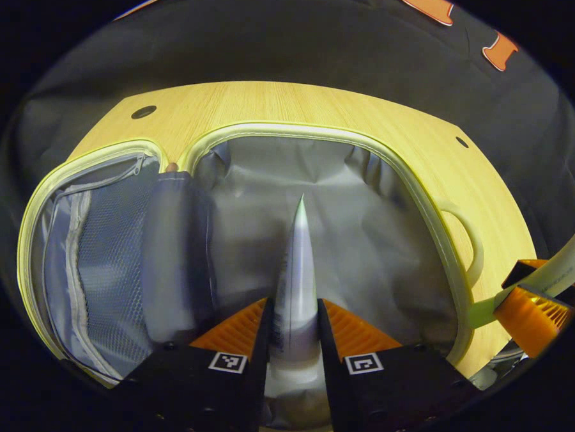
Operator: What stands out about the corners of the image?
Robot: They are black, with a rounded fisheye-style view
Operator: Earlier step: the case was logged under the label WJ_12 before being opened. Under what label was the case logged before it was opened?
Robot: WJ_12
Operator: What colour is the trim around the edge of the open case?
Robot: Pale yellow
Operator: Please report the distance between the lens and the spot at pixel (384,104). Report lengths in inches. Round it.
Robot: 17 inches
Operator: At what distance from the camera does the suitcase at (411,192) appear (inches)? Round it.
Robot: 7 inches
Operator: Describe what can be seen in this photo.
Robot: An open case or bag with a grey lining and pale yellow edging lies on a light wooden surface, with a mesh pocket on its left side. A gripper with orange and black fingers holds a pale, tapered object over it, and another orange gripper holds part of the case at the right. The area beyond the wooden surface is dark.
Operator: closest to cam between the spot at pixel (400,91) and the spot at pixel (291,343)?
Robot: the spot at pixel (291,343)
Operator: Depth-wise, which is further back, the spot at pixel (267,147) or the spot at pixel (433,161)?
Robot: the spot at pixel (433,161)
